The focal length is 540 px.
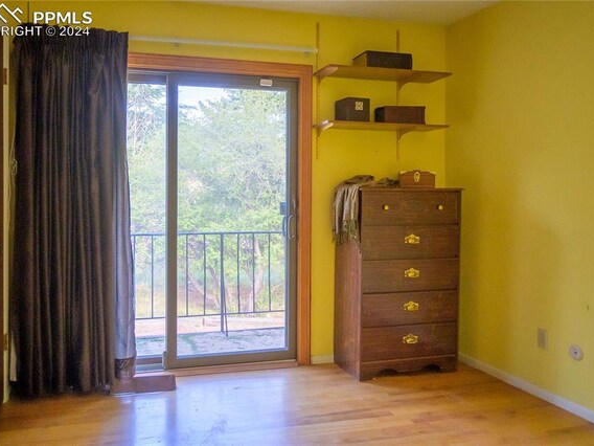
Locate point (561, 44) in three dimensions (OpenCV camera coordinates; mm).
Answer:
(1431, -967, 2915)

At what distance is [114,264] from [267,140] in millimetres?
1271

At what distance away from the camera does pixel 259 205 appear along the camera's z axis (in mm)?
3601

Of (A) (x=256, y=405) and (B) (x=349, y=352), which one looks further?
(B) (x=349, y=352)

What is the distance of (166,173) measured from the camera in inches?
133

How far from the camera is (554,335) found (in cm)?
297

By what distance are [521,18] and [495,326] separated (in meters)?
1.89

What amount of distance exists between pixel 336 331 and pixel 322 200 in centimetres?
90

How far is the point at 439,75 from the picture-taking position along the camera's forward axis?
142 inches

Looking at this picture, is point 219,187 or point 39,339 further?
point 219,187

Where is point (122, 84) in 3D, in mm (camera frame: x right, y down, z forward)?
(-982, -782, 3027)

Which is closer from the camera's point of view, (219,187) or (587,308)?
(587,308)

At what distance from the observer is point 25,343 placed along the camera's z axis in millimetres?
2972

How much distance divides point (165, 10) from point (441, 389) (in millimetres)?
2839

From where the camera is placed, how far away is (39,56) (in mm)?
2941

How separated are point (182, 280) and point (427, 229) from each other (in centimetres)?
161

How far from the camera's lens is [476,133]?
142 inches

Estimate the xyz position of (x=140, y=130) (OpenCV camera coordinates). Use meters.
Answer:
(-0.99, -0.58, 3.39)

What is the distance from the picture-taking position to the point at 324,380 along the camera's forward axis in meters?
3.31

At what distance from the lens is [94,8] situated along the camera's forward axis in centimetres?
320

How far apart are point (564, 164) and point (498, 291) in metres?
0.92
